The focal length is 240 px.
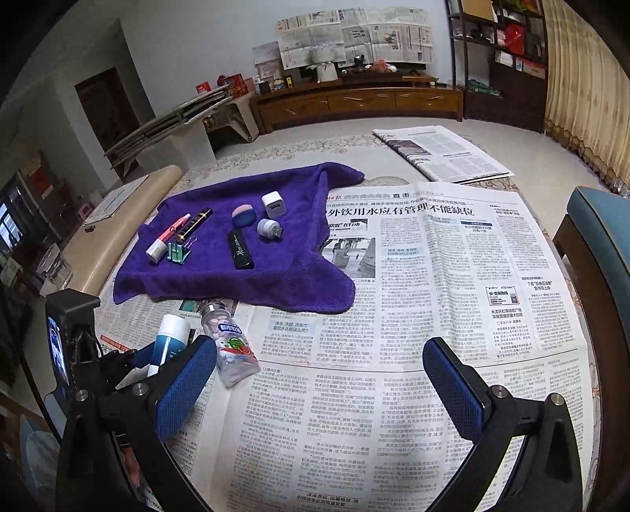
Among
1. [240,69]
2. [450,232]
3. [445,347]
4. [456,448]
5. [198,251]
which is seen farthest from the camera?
[240,69]

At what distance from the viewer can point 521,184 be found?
31.0 cm

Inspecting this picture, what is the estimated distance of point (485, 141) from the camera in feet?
4.171

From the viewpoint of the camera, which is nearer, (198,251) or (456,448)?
(456,448)

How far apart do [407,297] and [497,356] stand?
0.354ft

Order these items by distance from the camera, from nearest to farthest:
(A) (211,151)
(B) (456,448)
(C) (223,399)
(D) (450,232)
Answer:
(B) (456,448) < (C) (223,399) < (D) (450,232) < (A) (211,151)

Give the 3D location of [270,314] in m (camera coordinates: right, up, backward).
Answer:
(-0.051, -0.047, -0.244)

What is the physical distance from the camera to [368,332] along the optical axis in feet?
0.694

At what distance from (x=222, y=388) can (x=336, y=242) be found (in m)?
0.209

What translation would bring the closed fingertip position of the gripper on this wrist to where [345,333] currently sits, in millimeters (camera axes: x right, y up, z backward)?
(22, -22, -87)

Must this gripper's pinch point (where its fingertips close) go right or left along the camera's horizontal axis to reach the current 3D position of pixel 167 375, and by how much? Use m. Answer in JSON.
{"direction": "left", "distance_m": 0.056}

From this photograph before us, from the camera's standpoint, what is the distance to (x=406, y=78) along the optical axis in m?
1.396

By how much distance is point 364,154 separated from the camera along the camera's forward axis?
43.0 cm

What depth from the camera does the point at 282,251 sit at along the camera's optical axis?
29.1cm

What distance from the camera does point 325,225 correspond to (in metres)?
0.285

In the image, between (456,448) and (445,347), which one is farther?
(456,448)

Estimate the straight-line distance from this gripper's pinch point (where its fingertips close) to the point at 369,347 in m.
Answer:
0.091

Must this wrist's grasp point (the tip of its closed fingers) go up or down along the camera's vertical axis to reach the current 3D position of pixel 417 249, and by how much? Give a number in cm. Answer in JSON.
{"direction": "up", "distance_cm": 5.9}

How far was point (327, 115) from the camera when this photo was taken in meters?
1.773

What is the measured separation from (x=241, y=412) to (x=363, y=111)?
83.84 inches

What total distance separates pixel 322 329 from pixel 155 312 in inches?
9.27

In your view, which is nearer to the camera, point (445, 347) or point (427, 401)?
point (445, 347)

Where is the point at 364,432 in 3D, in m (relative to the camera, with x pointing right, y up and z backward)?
(0.035, -0.128, -0.156)

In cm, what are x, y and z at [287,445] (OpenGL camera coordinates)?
(-2.6, -14.4, -15.8)

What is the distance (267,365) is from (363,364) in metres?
0.088

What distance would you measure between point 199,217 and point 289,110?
73.87 inches

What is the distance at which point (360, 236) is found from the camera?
0.948ft
